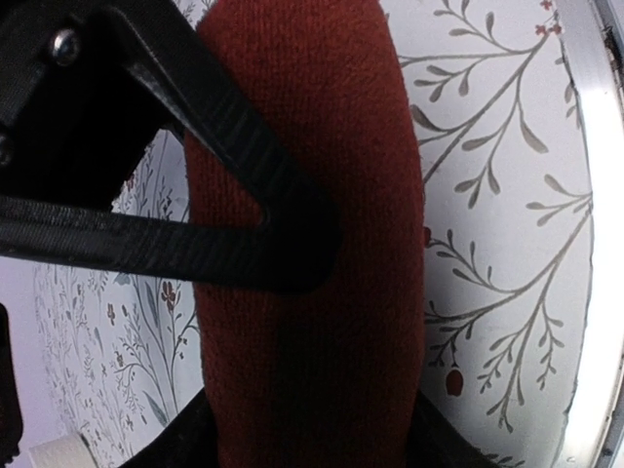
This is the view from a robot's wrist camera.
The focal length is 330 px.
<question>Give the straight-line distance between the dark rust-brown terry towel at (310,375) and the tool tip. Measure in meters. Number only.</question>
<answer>0.037</answer>
